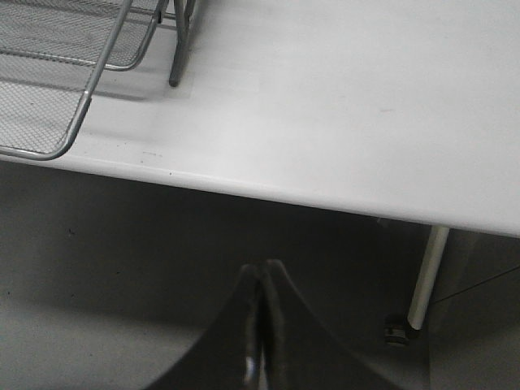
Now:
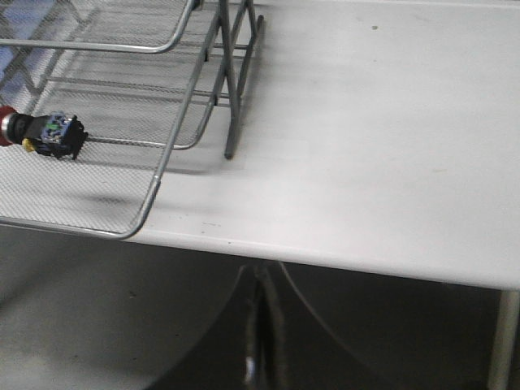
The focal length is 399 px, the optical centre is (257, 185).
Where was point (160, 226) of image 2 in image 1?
[95, 153]
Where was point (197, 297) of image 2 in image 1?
[139, 236]
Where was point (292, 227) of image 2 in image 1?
[237, 161]
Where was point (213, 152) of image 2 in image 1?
[156, 78]
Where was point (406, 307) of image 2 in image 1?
[343, 248]
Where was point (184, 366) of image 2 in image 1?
on the gripper
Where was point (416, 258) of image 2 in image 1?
[356, 195]
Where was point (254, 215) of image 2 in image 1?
[198, 147]
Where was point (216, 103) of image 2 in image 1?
[160, 22]
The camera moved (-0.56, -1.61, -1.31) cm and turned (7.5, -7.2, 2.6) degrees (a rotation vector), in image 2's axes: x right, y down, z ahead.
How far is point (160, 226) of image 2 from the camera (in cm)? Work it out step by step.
Same point in image 1: (95, 153)
Lens distortion: small
Without the rotation = (95, 153) rotated by (-7.5, 7.2, -2.6) degrees = (151, 212)
Disparity in y = 212 − 226 = -14 px
Pixels from centre = 212 − 185 = 27 px
Depth = (focal length × move down − pixels from centre × move ahead) / disparity = (399 × (-1.61) − 27 × (-1.31)) / (-14) = (-642.39 − (-35.37)) / (-14) = -607.02 / (-14) = 43.4 cm
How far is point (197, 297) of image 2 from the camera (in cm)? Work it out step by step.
Same point in image 1: (139, 236)
Lens distortion: small
Without the rotation = (139, 236) rotated by (-7.5, 7.2, -2.6) degrees = (193, 292)
Disparity in y = 292 − 297 = -5 px, too small to triangulate
Estimated depth ≈ 118.6 cm
